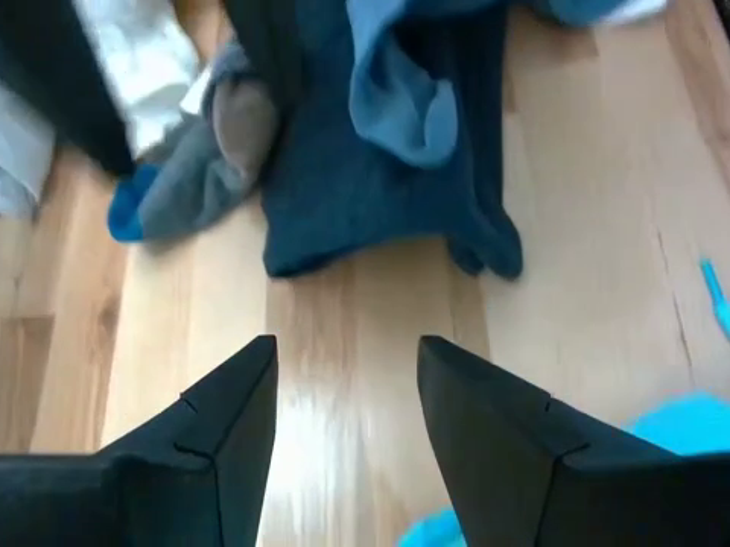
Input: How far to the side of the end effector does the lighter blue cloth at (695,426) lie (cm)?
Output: About 13.0 centimeters to the right.
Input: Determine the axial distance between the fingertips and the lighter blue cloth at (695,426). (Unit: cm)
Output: Approx. 4.9 centimeters.
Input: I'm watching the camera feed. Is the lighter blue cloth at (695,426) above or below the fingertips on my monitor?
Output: The lighter blue cloth at (695,426) appears below the fingertips in the picture.
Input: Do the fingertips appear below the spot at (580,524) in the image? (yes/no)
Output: No.
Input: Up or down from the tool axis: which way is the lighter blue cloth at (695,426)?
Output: You'd move down.
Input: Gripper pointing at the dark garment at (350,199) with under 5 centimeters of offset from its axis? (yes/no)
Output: Yes
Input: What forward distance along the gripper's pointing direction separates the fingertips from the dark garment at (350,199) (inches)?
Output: 3.9 inches along the approach axis.
